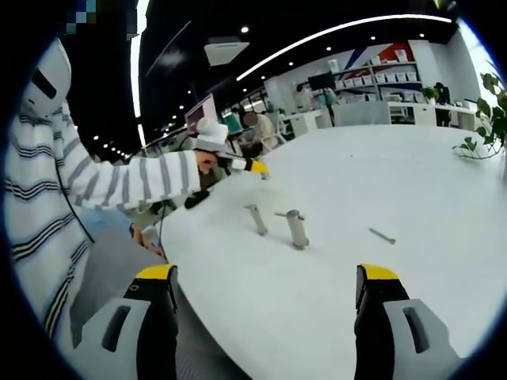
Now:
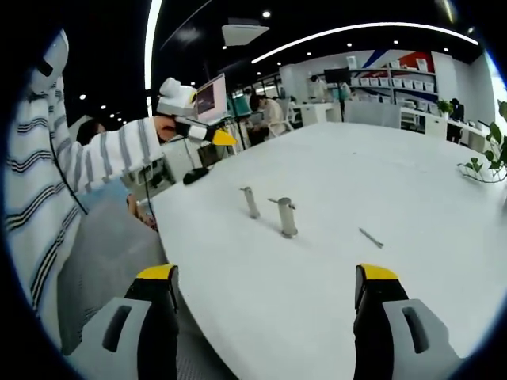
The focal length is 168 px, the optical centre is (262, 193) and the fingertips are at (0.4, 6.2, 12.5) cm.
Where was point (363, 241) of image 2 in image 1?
[374, 240]
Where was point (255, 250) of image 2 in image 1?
[268, 266]
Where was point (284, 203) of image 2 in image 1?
[293, 215]
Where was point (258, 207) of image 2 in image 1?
[265, 223]
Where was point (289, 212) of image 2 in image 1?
[299, 224]
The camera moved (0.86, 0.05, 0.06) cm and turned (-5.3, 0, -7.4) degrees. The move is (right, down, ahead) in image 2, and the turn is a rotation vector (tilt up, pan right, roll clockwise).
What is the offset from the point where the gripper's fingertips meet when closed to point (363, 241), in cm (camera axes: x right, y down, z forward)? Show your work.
Same point in image 1: (374, 240)
Lens distortion: too large to triangulate
Depth ≈ 20.9 cm
Right of the camera ≈ 14.9 cm
Down from the camera ≈ 7.2 cm
Offset = (right, down, depth) - fingertips = (14.9, 7.2, 20.9) - (0.4, 6.2, 12.5) = (14.5, 1.0, 8.4) cm
Between the fingers? no
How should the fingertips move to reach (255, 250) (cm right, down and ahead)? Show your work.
Same point in image 1: (268, 266)
Lens distortion: small
Without the rotation = (268, 266) rotated by (5.3, 0, 7.4) degrees = (260, 248)
Parallax in x = 260 - 255 = 5 px, too small to triangulate
Depth ≈ 24.9 cm
Right of the camera ≈ -1.0 cm
Down from the camera ≈ 8.9 cm
Offset = (right, down, depth) - fingertips = (-1.0, 8.9, 24.9) - (0.4, 6.2, 12.5) = (-1.4, 2.7, 12.4) cm
Between the fingers? no
